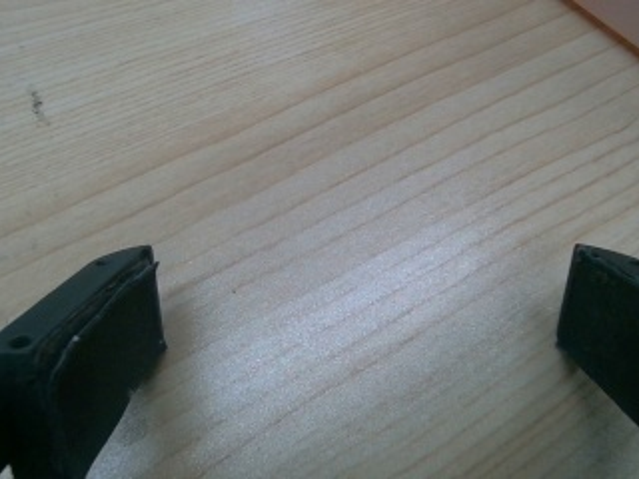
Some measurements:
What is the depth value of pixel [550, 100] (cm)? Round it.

about 14 cm

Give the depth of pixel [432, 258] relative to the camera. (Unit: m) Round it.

about 0.11 m

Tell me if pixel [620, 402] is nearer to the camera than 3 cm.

no

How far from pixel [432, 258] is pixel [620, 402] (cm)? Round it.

about 5 cm

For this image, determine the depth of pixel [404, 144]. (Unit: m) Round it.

about 0.13 m

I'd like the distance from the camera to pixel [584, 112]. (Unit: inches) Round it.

about 5 in

